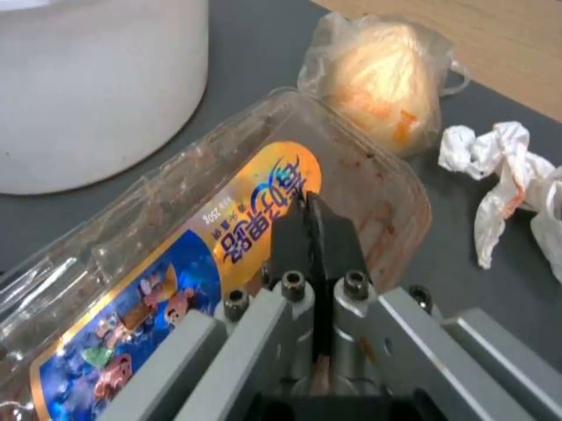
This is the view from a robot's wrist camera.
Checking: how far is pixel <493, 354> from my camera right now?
Pixel <493, 354> has a depth from the camera of 67mm.
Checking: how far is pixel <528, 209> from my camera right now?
Pixel <528, 209> has a depth from the camera of 169mm.
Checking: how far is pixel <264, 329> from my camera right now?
Pixel <264, 329> has a depth from the camera of 72mm.
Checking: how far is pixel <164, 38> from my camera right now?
Pixel <164, 38> has a depth from the camera of 162mm.
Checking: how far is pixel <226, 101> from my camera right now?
Pixel <226, 101> has a depth from the camera of 237mm.
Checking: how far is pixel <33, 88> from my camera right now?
Pixel <33, 88> has a depth from the camera of 132mm.
